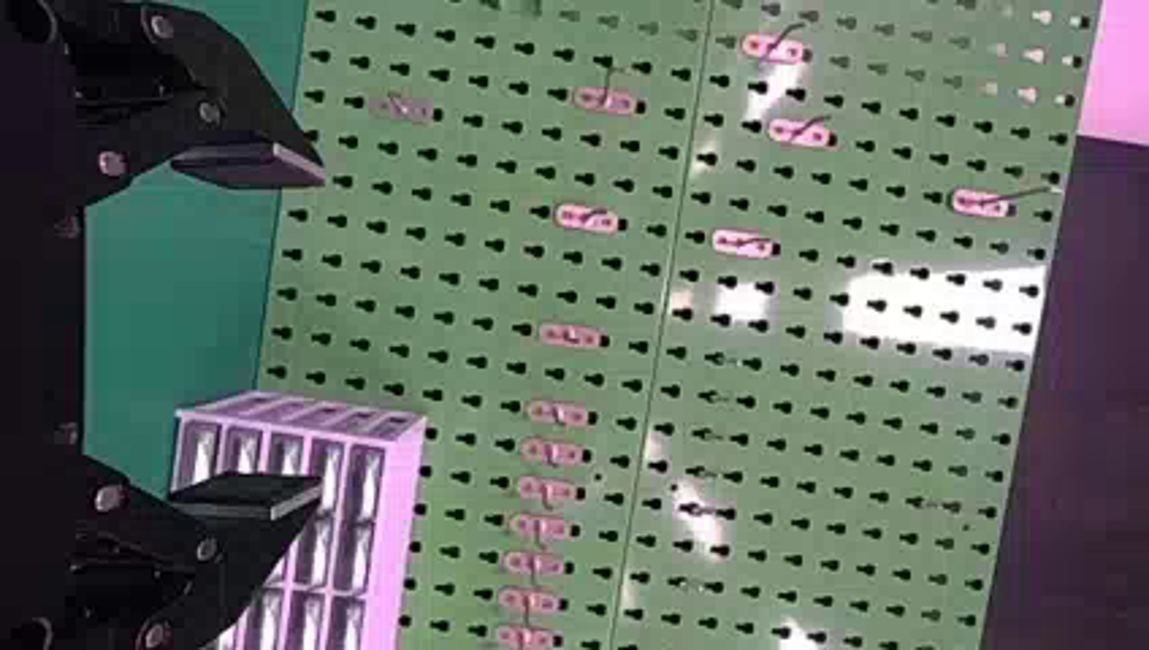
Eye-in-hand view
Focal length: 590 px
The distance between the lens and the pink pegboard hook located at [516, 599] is 30 inches.
